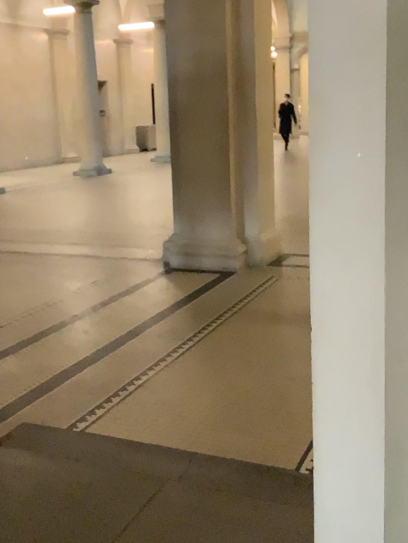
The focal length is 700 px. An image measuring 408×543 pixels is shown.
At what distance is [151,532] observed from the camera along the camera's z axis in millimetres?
2553

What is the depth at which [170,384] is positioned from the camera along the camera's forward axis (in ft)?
12.6

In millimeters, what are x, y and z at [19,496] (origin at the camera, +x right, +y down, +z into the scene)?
(-729, 886, 2809)

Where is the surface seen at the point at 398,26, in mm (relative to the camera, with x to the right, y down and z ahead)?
(378, -479, 1359)

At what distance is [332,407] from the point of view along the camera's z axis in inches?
66.0

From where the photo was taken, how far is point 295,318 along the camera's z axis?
489cm

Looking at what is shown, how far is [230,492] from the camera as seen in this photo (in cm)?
281

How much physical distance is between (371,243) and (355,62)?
1.28ft

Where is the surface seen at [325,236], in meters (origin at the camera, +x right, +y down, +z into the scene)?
(0.27, -0.08, 1.58)

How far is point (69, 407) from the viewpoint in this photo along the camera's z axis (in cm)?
361

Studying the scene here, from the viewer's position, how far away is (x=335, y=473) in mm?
1705

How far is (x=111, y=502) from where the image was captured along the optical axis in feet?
9.02

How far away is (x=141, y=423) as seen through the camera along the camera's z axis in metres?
3.39
